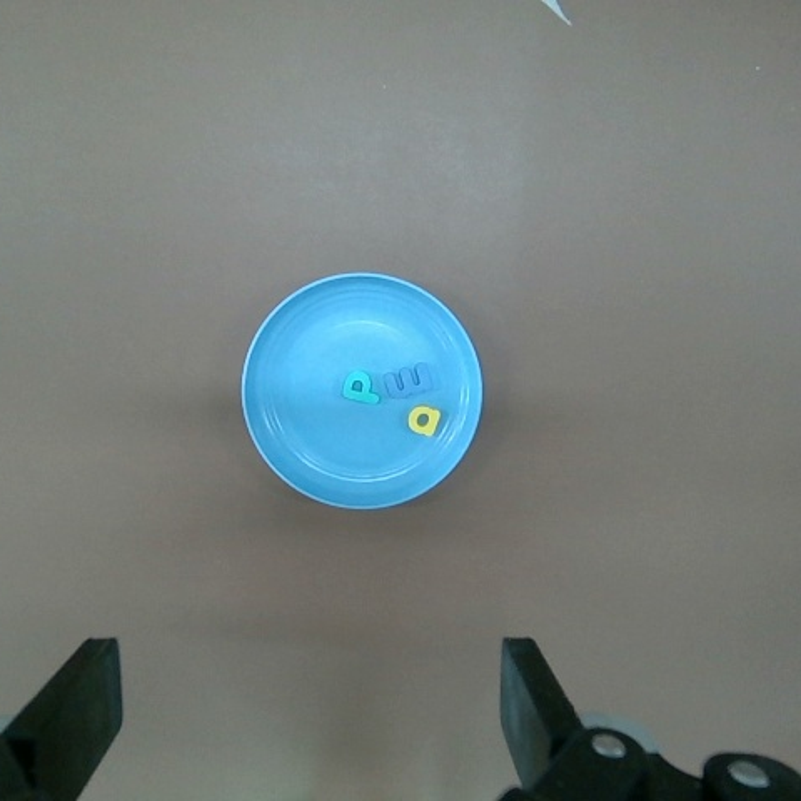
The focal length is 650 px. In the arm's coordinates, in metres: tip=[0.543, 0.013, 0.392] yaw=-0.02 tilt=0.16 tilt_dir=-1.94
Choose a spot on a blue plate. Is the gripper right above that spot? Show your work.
Blue plate: at (361, 379)
Going straight down, the gripper lands at: (367, 371)
Offset right in the image ≈ -0.005 m
Offset up in the image ≈ -0.006 m
Image right, in the arm's axes = (cos(yaw), sin(yaw)) = (cos(-0.02), sin(-0.02)) = (1.000, -0.020)
Image up, in the arm's axes = (-sin(yaw), cos(yaw)) = (0.020, 1.000)
Move = offset right * image right + offset up * image up = -0.005 * (1.000, -0.020) + (-0.006) * (0.020, 1.000) = (-0.005, -0.006) m
Goal = tip + move = (0.543, 0.013) + (-0.005, -0.006) = (0.538, 0.007) m
Length of the move = sqrt((-0.005)^2 + (-0.006)^2) = 0.008 m
Lined up (within 0.02 m)? 0.008 < 0.02, so yes
